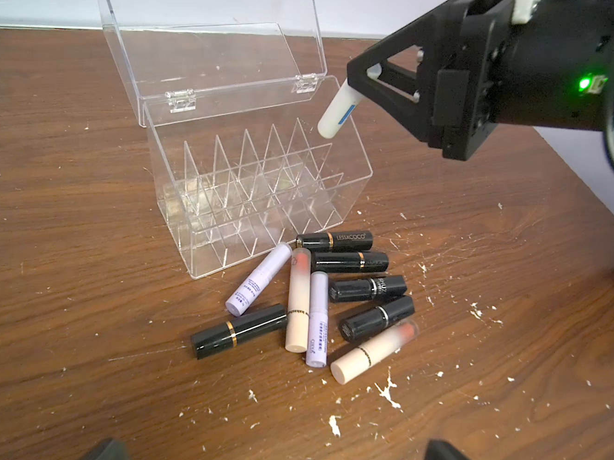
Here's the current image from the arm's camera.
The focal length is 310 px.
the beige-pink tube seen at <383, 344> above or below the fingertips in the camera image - above
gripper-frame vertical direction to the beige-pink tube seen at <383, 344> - down
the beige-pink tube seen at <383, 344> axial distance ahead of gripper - 155 mm
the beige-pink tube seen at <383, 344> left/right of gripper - right
